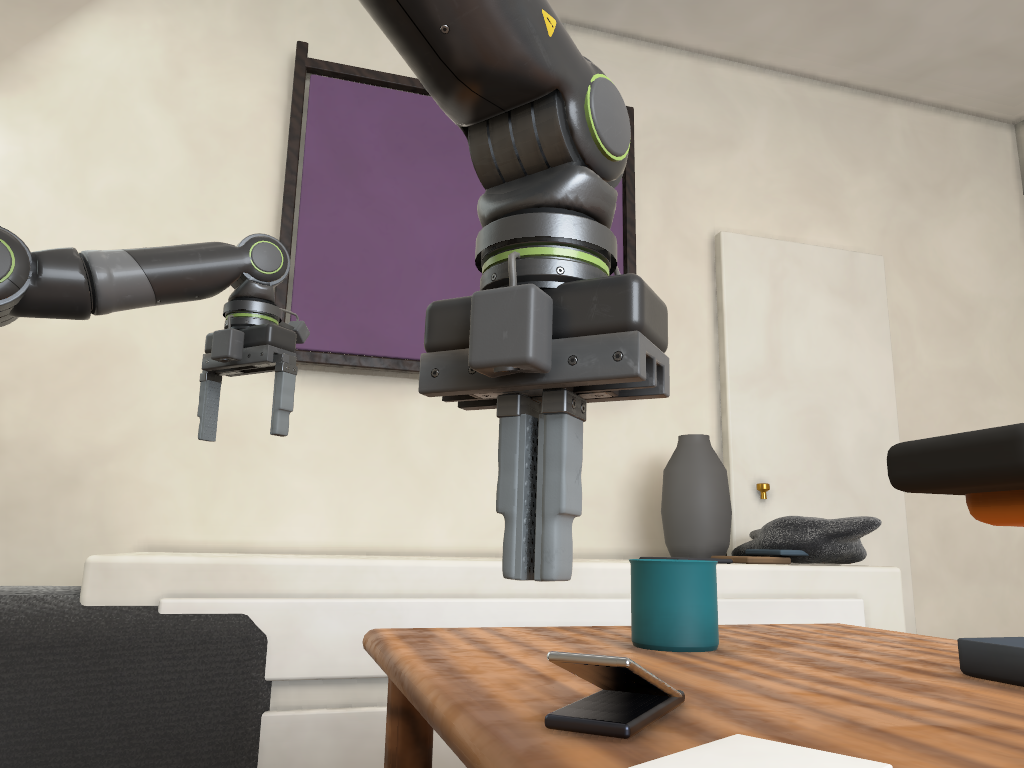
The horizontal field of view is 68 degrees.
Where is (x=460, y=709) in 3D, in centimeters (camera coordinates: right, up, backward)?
(-3.2, -20.4, -48.1)

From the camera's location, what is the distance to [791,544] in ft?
6.512

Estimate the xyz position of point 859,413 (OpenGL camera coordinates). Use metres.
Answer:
(1.224, -0.104, -2.696)

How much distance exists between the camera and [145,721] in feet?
4.561

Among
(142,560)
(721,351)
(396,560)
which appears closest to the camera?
(142,560)

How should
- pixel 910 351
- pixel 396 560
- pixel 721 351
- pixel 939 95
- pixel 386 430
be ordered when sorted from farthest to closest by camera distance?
pixel 939 95, pixel 910 351, pixel 721 351, pixel 386 430, pixel 396 560

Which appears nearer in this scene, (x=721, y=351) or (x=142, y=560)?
(x=142, y=560)

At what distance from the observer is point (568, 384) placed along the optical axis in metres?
0.337

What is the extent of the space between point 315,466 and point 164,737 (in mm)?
877

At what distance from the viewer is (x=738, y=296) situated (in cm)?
264.2

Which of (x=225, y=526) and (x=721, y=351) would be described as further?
(x=721, y=351)

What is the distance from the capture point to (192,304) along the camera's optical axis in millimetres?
2154

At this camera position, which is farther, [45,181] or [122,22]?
[122,22]

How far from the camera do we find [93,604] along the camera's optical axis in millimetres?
1428

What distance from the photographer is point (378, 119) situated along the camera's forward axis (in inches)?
92.46

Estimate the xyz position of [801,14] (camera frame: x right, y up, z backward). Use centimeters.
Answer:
(100.1, 127.7, -264.6)

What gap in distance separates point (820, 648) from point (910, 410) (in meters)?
2.325

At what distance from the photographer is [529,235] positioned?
345 mm

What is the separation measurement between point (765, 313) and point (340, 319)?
1452 millimetres

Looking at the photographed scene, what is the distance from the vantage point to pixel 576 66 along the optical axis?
0.352 m

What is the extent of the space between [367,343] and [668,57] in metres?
1.595

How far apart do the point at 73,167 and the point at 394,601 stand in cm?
154.1

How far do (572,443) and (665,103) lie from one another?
269.4cm
